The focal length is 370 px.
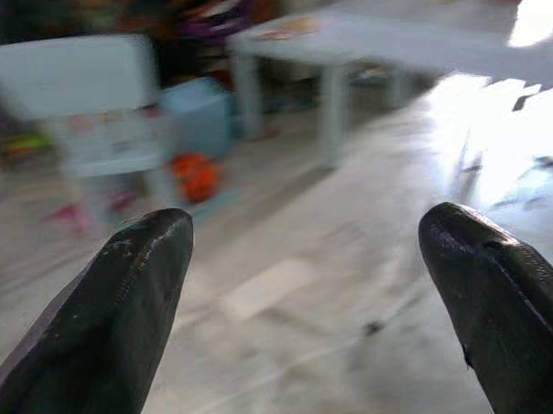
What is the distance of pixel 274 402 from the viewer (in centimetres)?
83.7

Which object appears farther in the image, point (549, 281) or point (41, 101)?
point (41, 101)

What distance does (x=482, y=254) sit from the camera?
0.072 metres

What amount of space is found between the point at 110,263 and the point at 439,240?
0.241 feet

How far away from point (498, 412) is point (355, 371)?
89.2 centimetres

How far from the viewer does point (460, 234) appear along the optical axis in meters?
0.081

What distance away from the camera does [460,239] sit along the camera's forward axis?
0.080 metres

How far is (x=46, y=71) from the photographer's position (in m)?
0.926

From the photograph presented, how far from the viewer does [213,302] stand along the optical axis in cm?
104.0

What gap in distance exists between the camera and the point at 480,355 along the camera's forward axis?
77mm

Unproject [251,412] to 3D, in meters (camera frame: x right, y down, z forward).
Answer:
(-0.056, 0.460, 0.823)

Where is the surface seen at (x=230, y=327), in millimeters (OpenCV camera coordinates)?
(-121, 319, 979)

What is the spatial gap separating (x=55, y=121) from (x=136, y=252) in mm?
1125

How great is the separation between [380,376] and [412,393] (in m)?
0.077

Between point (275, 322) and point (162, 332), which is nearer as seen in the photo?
point (162, 332)

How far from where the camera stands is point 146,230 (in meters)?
0.080

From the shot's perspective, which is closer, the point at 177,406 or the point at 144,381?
the point at 144,381

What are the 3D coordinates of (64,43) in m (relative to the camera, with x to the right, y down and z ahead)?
(-0.508, -0.393, 0.900)

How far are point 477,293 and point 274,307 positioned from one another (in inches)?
38.60

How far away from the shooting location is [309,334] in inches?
37.48

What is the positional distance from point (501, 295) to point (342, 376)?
0.898m
